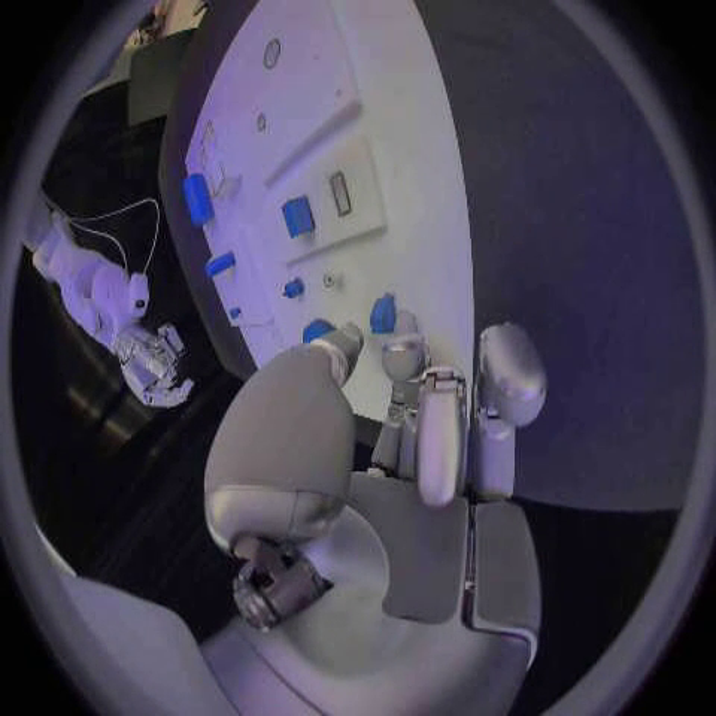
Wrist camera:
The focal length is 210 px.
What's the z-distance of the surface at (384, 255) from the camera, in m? 0.136 metres.
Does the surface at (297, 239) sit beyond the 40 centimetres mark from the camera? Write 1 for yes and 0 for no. 0
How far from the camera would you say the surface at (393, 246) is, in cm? 12.9 centimetres.
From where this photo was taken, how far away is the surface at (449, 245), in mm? 109 millimetres.
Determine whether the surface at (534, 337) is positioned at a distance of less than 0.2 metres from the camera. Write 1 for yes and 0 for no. 1
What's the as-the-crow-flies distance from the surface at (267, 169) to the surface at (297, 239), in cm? 6.2 centimetres.
